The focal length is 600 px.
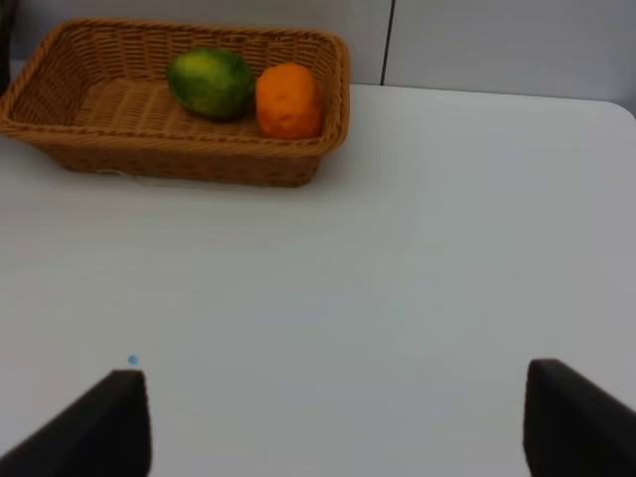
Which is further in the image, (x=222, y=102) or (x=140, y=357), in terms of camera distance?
(x=222, y=102)

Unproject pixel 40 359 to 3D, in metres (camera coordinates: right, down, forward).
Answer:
(-0.194, 0.081, 0.425)

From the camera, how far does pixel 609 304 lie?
473 mm

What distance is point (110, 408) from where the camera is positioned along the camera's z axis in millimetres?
100

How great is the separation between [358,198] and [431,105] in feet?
0.554

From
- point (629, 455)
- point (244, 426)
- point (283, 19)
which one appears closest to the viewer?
point (629, 455)

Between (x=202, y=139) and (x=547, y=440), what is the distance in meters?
0.428

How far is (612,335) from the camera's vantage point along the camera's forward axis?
0.453 meters

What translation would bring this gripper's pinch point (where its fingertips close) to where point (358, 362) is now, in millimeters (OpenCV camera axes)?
(25, 55, 311)

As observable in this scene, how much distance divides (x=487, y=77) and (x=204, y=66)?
0.990ft

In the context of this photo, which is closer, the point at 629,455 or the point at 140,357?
the point at 629,455

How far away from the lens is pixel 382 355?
435 mm

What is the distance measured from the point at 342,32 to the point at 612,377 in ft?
1.337

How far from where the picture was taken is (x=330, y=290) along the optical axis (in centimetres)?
47.4

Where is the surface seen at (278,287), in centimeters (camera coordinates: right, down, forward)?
(-3.0, 3.5, 47.4)

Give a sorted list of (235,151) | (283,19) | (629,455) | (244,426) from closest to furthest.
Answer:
(629,455)
(244,426)
(235,151)
(283,19)

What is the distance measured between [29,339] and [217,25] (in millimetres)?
350

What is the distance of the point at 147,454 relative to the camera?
0.118 m

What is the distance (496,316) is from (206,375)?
222 mm

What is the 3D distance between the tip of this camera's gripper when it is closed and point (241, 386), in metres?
0.309

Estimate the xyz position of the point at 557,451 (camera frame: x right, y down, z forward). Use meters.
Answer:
(0.042, 0.036, 0.104)

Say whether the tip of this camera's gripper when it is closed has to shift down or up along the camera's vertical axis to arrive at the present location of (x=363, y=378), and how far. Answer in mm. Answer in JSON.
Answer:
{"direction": "down", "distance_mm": 64}

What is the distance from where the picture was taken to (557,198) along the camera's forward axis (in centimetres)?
55.3

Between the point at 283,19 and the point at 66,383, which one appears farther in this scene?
the point at 283,19

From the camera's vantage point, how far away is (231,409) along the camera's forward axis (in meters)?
0.403

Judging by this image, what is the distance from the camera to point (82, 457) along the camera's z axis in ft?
0.299

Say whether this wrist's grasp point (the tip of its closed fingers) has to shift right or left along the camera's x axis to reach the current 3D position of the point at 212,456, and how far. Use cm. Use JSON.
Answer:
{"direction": "left", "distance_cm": 7.1}
